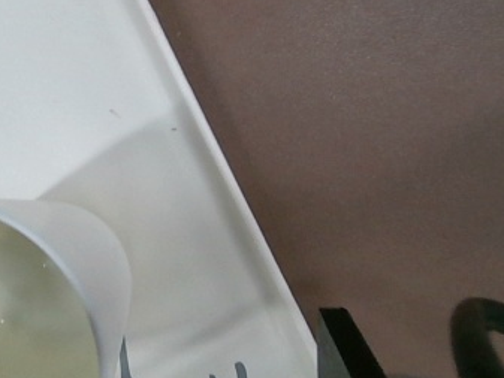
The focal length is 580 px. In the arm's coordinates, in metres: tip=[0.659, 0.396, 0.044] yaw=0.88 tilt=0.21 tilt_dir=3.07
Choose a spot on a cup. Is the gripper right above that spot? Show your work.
Cup: at (39, 271)
Where the gripper would land: (169, 280)
Gap right in the image ~ -0.047 m
Gap up in the image ~ 0.004 m
Image right, in the arm's axes = (cos(yaw), sin(yaw)) = (cos(0.88), sin(0.88)) = (0.637, 0.771)
Image up, in the arm's axes = (-sin(yaw), cos(yaw)) = (-0.771, 0.637)
Move = gap right * image right + gap up * image up = -0.047 * (0.637, 0.771) + 0.004 * (-0.771, 0.637) = (-0.033, -0.034) m
New position = tip + move = (0.659, 0.396) + (-0.033, -0.034) = (0.626, 0.362) m
Length of the move = sqrt((-0.033)**2 + (-0.034)**2) = 0.047 m
Lined up (within 0.02 m)? 0.047 >= 0.02, so no
